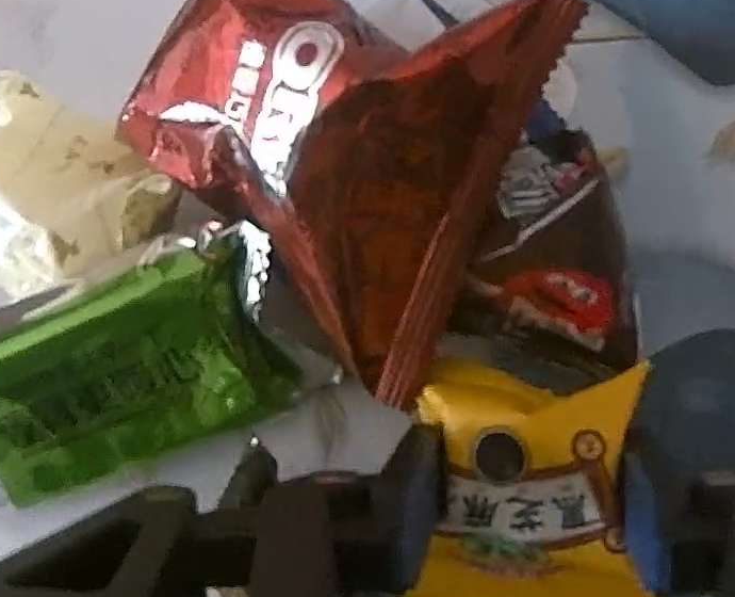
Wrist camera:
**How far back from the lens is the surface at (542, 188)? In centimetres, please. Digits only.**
15.4

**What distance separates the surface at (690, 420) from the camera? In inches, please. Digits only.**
6.6

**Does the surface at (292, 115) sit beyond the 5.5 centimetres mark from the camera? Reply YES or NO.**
YES

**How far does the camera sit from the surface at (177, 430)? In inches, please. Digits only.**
7.1

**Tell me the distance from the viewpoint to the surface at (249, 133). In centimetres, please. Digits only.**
14.3

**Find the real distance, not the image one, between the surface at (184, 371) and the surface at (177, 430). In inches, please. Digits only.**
0.7

